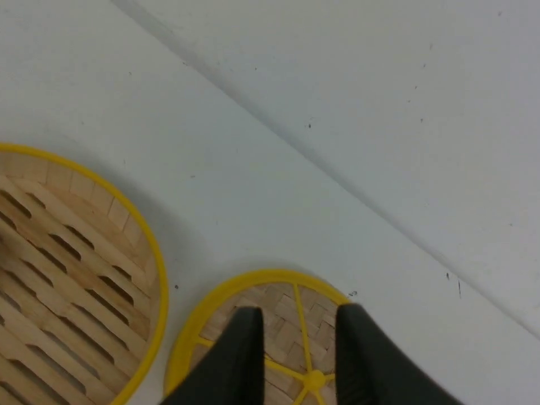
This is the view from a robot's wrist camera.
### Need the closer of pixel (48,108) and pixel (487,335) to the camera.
Of pixel (487,335) and pixel (48,108), the one nearer the lens is pixel (48,108).

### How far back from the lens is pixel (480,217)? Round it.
Pixel (480,217) is at a depth of 57cm.

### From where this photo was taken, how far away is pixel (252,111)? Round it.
Measured from the camera, pixel (252,111) is 63cm away.

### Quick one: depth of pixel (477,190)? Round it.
From the viewpoint of this photo, pixel (477,190) is 55cm away.

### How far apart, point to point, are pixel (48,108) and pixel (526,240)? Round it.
Straight-line distance, pixel (48,108) to pixel (526,240): 52cm.

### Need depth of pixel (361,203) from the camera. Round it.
Pixel (361,203) sits 62cm from the camera.

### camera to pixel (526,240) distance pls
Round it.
Along the camera's viewing axis, pixel (526,240) is 55cm out.

